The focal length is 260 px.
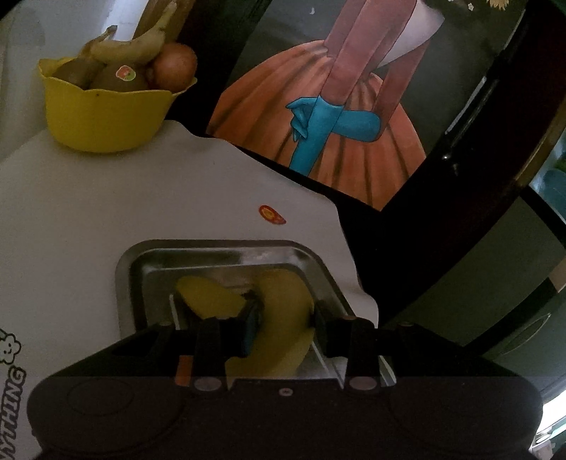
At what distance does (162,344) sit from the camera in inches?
3.06

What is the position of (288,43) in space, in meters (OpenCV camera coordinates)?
(0.006, -0.459, 0.475)

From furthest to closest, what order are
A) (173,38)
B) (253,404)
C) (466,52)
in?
(466,52) → (173,38) → (253,404)

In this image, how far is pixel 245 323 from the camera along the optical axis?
0.371ft

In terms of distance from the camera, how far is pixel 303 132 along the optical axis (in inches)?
25.19

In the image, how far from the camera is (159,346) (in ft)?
0.250

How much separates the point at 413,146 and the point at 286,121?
1.252ft

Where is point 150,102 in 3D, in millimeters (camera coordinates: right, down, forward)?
(-139, -147, 218)

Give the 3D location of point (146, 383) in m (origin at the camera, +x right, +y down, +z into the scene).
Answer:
(-0.035, 0.035, 0.053)

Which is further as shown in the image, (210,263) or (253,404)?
(210,263)

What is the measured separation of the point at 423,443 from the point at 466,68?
864 millimetres

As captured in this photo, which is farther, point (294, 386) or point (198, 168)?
point (198, 168)

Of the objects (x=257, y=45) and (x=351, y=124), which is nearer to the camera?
(x=257, y=45)

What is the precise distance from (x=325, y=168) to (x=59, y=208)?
65.5 centimetres

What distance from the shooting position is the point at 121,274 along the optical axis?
172mm

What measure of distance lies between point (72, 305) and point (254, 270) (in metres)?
0.169

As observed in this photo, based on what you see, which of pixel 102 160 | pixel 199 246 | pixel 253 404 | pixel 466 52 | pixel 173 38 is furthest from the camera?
pixel 466 52

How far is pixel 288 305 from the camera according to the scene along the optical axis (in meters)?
0.148

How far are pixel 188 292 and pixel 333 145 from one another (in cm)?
61.0

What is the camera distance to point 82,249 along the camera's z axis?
173 mm

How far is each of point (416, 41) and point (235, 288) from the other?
708 mm

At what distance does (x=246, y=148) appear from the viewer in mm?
661

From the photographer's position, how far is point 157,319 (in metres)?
0.171
